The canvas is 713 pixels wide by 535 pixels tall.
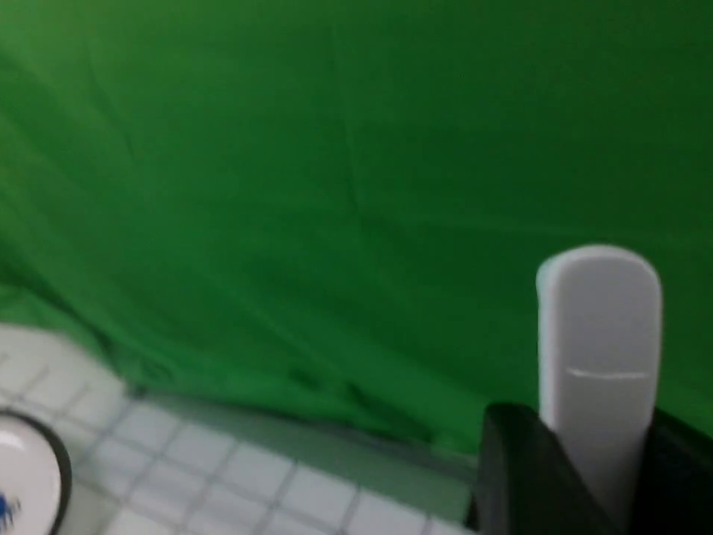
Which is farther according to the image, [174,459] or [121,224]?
[121,224]

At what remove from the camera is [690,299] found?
1.195 feet

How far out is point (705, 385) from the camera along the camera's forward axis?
38.4 centimetres

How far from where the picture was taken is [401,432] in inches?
19.02

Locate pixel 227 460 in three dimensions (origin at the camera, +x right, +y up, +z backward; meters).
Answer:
(-0.091, -0.136, -0.469)

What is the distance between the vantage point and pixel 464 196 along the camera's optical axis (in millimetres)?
391

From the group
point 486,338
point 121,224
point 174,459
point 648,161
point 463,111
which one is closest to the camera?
point 648,161

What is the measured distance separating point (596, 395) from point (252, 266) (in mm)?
398

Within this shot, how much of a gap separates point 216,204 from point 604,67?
266 mm

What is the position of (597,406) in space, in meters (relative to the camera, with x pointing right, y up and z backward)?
(0.038, -0.022, -0.108)

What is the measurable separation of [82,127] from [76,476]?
9.95 inches

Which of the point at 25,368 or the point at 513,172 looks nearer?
the point at 513,172

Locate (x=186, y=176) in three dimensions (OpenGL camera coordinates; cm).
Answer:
(-12.1, 6.5, -47.4)

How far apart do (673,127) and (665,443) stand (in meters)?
0.263

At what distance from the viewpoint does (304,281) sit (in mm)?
473

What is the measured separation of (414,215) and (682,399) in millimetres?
185

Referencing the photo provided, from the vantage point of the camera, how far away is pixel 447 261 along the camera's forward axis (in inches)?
16.39

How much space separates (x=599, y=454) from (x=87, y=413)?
47.8 cm

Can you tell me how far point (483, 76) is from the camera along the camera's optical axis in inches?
13.88

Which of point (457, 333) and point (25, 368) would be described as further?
point (25, 368)

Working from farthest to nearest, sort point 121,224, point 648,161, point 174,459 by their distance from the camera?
point 121,224, point 174,459, point 648,161

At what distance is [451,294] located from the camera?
16.82 inches

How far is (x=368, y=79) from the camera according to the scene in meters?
0.380
